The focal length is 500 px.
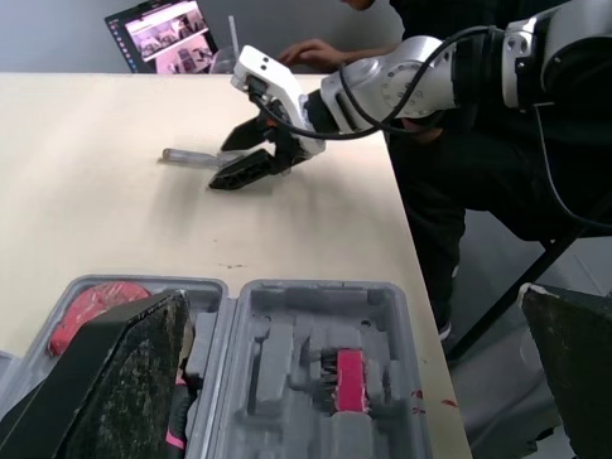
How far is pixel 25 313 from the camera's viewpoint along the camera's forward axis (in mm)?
344

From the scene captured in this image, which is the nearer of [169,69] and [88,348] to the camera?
[88,348]

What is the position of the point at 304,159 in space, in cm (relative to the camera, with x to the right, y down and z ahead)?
(-0.1, -6.4, 46.7)

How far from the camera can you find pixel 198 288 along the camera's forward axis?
34.2 centimetres

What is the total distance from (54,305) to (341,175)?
28.2 centimetres

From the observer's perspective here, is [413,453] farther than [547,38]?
No

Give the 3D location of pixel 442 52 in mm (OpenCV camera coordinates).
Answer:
(106, -137, 390)

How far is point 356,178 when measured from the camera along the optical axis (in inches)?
19.25

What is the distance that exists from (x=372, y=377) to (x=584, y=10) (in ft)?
0.890

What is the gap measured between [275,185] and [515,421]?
0.995 feet

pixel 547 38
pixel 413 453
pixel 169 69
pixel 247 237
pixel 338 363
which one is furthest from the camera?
pixel 169 69

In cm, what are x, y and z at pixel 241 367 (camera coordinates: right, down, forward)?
(-3.8, 8.3, 29.1)

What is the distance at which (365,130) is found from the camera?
43.8cm

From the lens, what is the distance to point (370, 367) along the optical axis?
29.2cm

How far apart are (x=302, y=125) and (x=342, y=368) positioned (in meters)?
0.233

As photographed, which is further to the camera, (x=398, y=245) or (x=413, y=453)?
(x=398, y=245)

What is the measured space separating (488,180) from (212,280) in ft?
2.187

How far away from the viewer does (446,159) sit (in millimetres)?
877

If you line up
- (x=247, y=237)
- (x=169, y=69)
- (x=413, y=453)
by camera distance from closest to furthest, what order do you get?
1. (x=413, y=453)
2. (x=247, y=237)
3. (x=169, y=69)

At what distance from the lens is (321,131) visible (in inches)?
17.75

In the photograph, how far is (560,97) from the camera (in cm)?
34.7

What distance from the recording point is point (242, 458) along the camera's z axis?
0.249 m

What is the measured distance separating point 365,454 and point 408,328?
0.292ft
